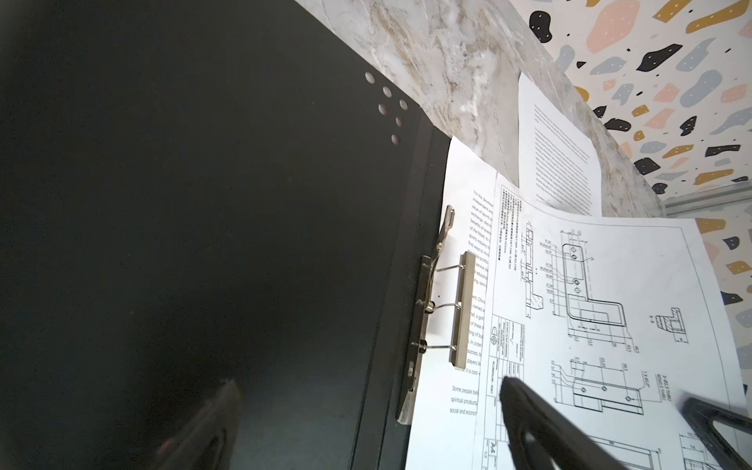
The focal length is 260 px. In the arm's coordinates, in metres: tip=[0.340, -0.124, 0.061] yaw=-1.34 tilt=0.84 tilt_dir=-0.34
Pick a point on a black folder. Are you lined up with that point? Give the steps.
Black folder: at (223, 169)
Spot straight below the gripper: (321, 373)
Gap right in the image ≈ -0.052 m
Gap up in the image ≈ 0.090 m
Image right, in the arm's axes = (cos(yaw), sin(yaw)) = (cos(-1.34), sin(-1.34)) = (0.229, -0.973)
Image up, in the arm's axes = (-sin(yaw), cos(yaw)) = (0.973, 0.229)
Move = gap right · image right + gap up · image up = -0.052 · (0.229, -0.973) + 0.090 · (0.973, 0.229) = (0.076, 0.071) m
Target = tip + move = (0.340, -0.124) + (0.076, 0.071) = (0.416, -0.053) m
Length of the move = √(0.076² + 0.071²) = 0.104 m
Lined up (within 0.02 m)? 0.104 ≥ 0.02, so no
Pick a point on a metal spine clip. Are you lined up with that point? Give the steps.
Metal spine clip: at (424, 307)
Spot straight below the gripper: (321, 373)
Gap right in the image ≈ 0.068 m
Gap up in the image ≈ 0.030 m
Image right, in the arm's axes = (cos(yaw), sin(yaw)) = (cos(-1.34), sin(-1.34)) = (0.229, -0.973)
Image up, in the arm's axes = (-sin(yaw), cos(yaw)) = (0.973, 0.229)
Move = gap right · image right + gap up · image up = 0.068 · (0.229, -0.973) + 0.030 · (0.973, 0.229) = (0.045, -0.059) m
Target = tip + move = (0.340, -0.124) + (0.045, -0.059) = (0.385, -0.183) m
Length of the move = √(0.045² + (-0.059)²) = 0.074 m
Lined up (within 0.02 m)? 0.074 ≥ 0.02, so no
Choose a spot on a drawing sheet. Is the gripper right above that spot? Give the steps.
Drawing sheet: at (599, 315)
Spot straight below the gripper: (321, 373)
Gap right in the image ≈ 0.270 m
Gap up in the image ≈ 0.022 m
Image right, in the arm's axes = (cos(yaw), sin(yaw)) = (cos(-1.34), sin(-1.34)) = (0.229, -0.973)
Image up, in the arm's axes = (-sin(yaw), cos(yaw)) = (0.973, 0.229)
Move = gap right · image right + gap up · image up = 0.270 · (0.229, -0.973) + 0.022 · (0.973, 0.229) = (0.083, -0.258) m
Target = tip + move = (0.340, -0.124) + (0.083, -0.258) = (0.423, -0.382) m
Length of the move = √(0.083² + (-0.258)²) = 0.271 m
Lined up (within 0.02 m)? 0.271 ≥ 0.02, so no
